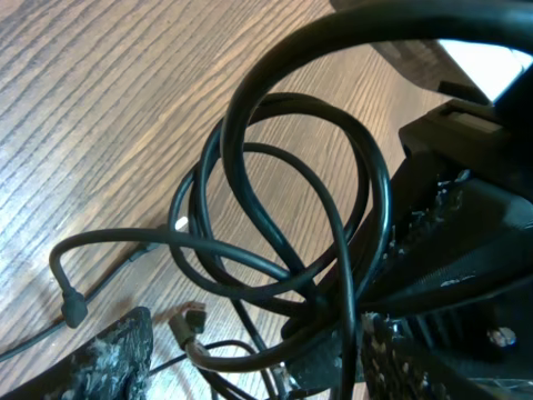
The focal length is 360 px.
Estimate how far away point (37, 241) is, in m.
0.223
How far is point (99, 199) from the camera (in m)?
0.253
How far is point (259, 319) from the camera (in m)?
0.326
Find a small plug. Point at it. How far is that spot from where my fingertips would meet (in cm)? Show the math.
Where the fingertips would meet: at (259, 328), depth ≈ 9.5 cm
Small plug: at (73, 309), depth ≈ 22.1 cm
Forward = object depth − fingertip depth = 22.1 − 9.5 = 12.6 cm
Right of the fingertips ≈ -11.6 cm
Down from the fingertips ≈ 3.3 cm
Straight-line distance = √(forward² + right² + down²) = √(12.6² + (-11.6)² + 3.3²) = 17.4 cm
